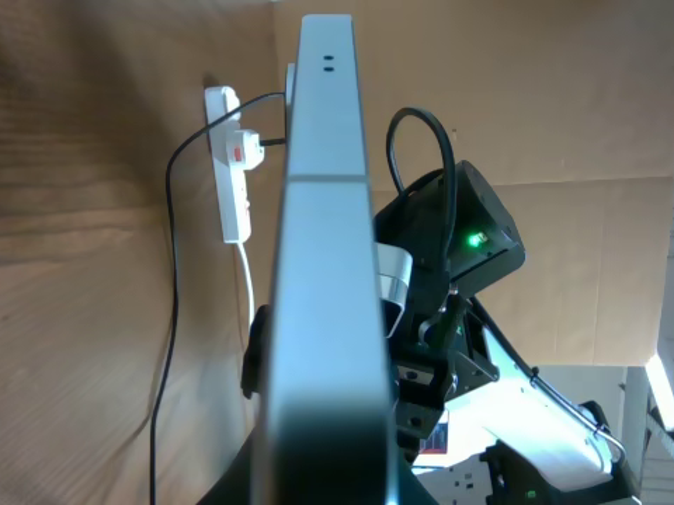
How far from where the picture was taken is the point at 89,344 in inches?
13.39

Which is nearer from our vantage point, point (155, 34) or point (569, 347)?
point (155, 34)

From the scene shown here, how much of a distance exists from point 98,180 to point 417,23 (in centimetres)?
74.6

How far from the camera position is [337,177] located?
9.0cm

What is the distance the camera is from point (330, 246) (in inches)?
3.11

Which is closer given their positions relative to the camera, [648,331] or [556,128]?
[556,128]

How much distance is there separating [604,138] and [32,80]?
3.095ft

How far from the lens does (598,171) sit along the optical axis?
91.6 cm

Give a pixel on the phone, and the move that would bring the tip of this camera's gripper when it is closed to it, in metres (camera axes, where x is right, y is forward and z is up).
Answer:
(320, 281), offset (0.003, -0.021, 0.029)

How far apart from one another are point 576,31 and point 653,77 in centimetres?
16.5

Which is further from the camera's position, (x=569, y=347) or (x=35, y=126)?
(x=569, y=347)

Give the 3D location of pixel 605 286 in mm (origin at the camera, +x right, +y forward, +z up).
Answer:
(562, 976, -72)

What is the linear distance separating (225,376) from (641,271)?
857 millimetres

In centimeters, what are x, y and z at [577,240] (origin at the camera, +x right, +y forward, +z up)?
(49.5, 95.9, 2.4)

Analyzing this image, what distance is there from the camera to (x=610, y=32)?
84.7 centimetres

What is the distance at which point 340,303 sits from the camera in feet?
0.234

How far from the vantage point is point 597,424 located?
0.399m

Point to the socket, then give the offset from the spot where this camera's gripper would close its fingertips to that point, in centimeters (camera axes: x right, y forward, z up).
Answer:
(232, 177), offset (-13.4, 50.7, 13.4)

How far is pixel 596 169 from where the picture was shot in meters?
0.915
